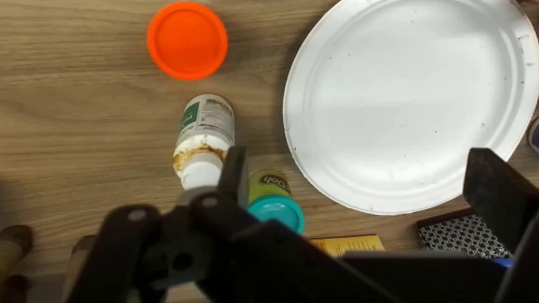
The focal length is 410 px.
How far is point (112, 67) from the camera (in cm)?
31.9
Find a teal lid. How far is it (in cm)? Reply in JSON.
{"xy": [278, 209], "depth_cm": 32.2}
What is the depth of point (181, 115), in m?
0.342
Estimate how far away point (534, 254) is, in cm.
8.7
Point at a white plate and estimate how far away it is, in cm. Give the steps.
Position in the image: (406, 86)
Edge pixels: (300, 170), (521, 9)
Span in the image = sqrt((521 - 300)^2 + (170 - 9)^2) = 273 px
Physical span: about 21.6 cm
Depth = focal length * physical span / span in the image = 410 * 21.6 / 273 = 32.4 cm
